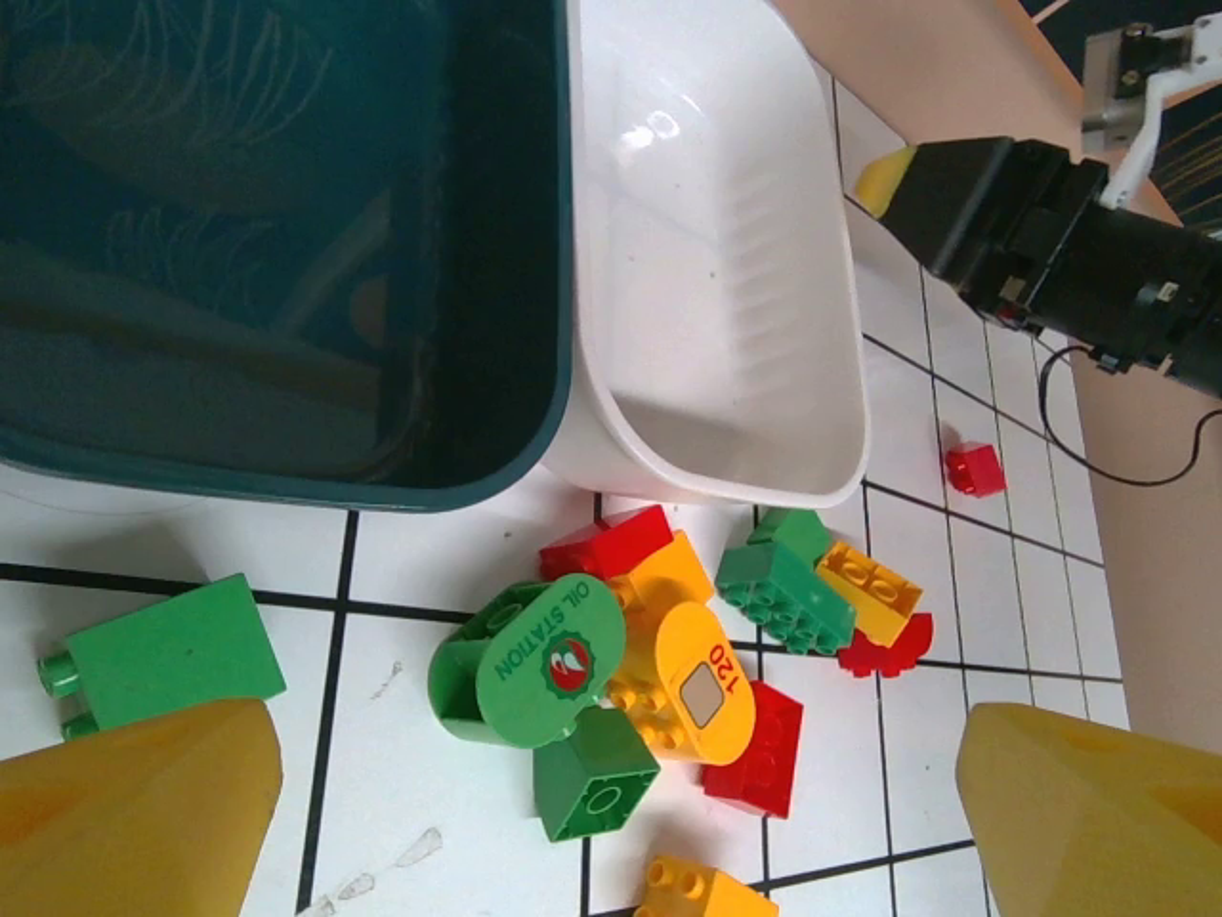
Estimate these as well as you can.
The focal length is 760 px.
Suppose the picture is rotated 270 degrees counterclockwise. Is the dark teal container at pixel (287, 214) then in the bottom or top half?
(A) bottom (B) top
B
After a quarter turn clockwise of the image, which of the green plastic brick at pixel (766, 581) or the green lego brick at pixel (592, 774) lies closer to the right edge?
(A) the green lego brick (B) the green plastic brick
B
The dark teal container at pixel (287, 214) would end up on which side, right or left, if the picture were turned through 360°?
(A) left (B) right
A
